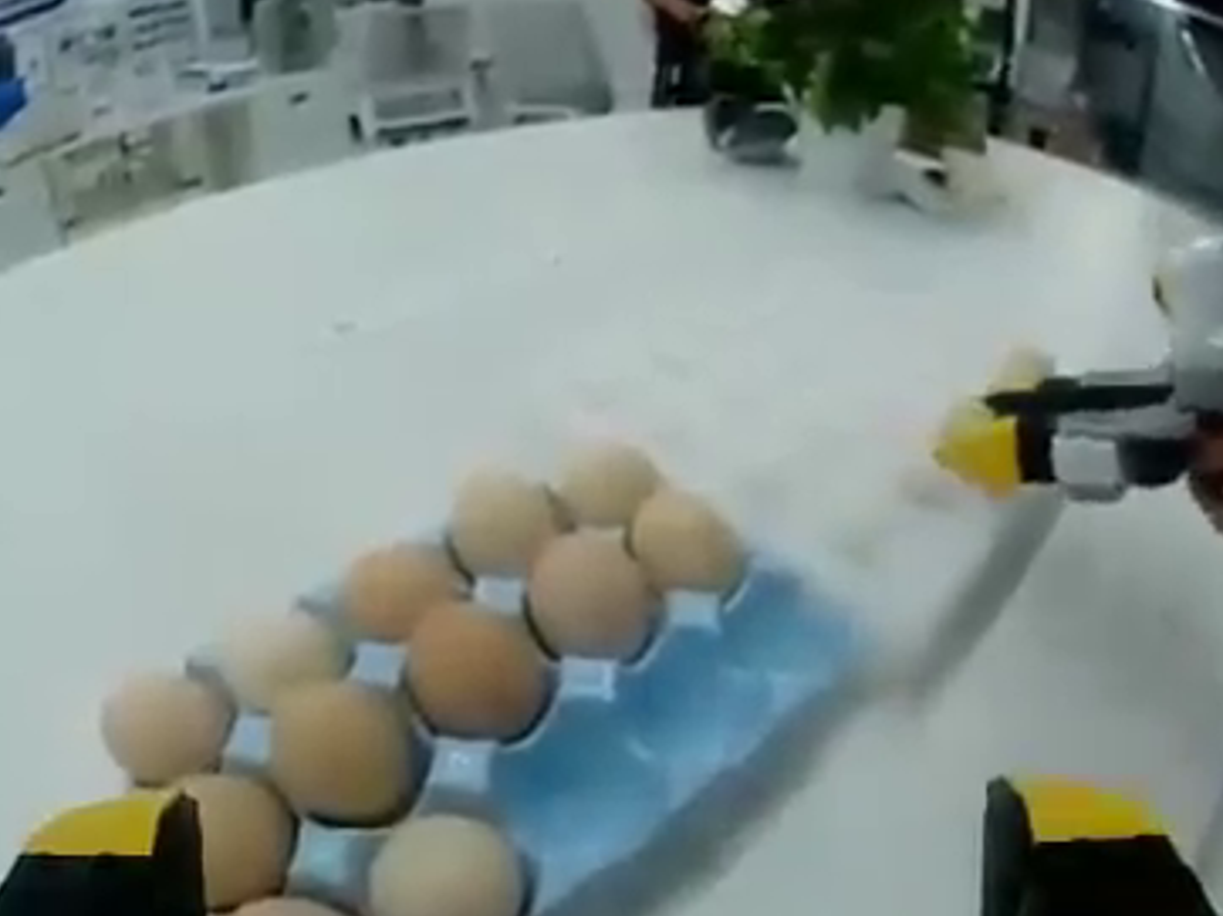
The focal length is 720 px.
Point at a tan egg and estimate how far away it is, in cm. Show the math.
Pixel: (474, 670)
Edge pixels: (407, 672), (548, 672)
Size in the image = 548 - 407 = 141 px
Physical size: about 4.4 cm
Depth = focal length * physical size / size in the image = 720 * 4.4 / 141 = 22.5 cm
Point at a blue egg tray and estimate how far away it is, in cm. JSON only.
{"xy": [633, 738], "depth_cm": 20.7}
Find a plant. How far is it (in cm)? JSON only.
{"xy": [873, 42], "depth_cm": 69.9}
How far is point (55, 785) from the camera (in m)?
0.204
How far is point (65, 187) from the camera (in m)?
1.938
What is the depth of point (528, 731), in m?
0.206
